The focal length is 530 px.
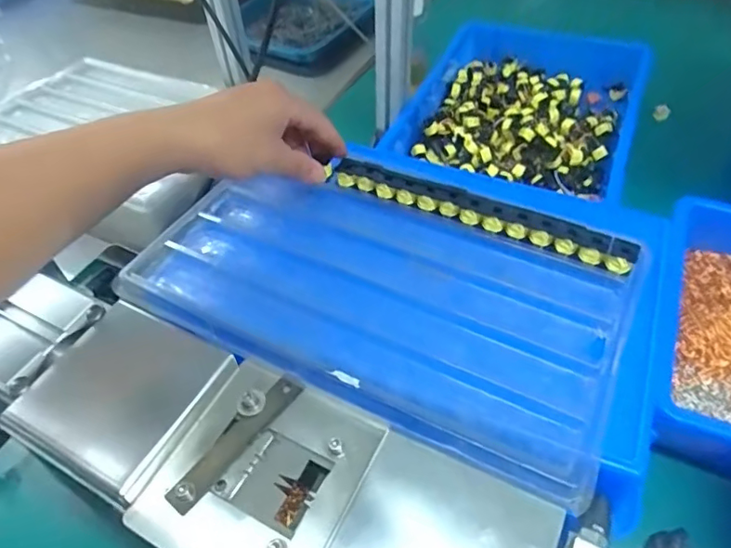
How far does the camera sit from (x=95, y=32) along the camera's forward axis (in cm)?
100.2

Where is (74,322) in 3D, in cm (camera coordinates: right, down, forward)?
(-18.6, 3.1, 33.7)

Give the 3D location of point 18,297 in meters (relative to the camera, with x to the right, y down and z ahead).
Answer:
(-0.232, 0.016, 0.350)

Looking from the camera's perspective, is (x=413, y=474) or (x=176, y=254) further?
(x=176, y=254)

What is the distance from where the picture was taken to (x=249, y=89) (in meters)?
0.363

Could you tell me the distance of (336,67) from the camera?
2.725ft

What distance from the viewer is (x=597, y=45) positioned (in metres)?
0.712

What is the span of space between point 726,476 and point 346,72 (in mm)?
704

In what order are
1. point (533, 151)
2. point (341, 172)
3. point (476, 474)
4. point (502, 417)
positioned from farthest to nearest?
point (533, 151)
point (341, 172)
point (502, 417)
point (476, 474)

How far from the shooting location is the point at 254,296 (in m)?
0.371

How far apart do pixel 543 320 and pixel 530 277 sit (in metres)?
0.036

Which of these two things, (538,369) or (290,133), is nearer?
(538,369)

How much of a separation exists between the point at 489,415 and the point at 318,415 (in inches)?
3.91

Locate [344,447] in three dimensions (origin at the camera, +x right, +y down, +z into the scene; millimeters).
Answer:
(-12, 97, 299)

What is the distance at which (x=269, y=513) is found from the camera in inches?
11.03

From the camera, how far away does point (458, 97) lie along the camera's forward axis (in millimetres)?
694

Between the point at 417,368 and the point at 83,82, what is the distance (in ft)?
2.137

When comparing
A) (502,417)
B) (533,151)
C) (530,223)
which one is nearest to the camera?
(502,417)

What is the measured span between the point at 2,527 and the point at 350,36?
0.762 m

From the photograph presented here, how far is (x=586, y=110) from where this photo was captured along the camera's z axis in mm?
675

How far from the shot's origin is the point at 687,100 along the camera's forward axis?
948 mm

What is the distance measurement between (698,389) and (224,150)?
1.302ft

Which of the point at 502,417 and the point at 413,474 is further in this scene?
the point at 502,417
